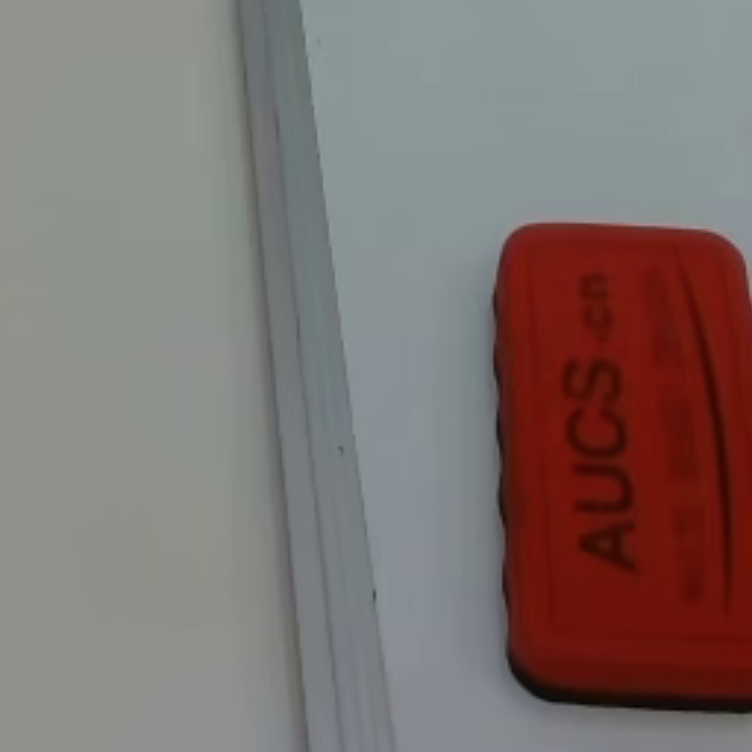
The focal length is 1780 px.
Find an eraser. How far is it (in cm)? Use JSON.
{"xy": [644, 456], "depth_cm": 37.5}
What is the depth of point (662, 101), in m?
0.474
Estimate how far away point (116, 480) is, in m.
0.400
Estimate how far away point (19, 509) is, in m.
0.395
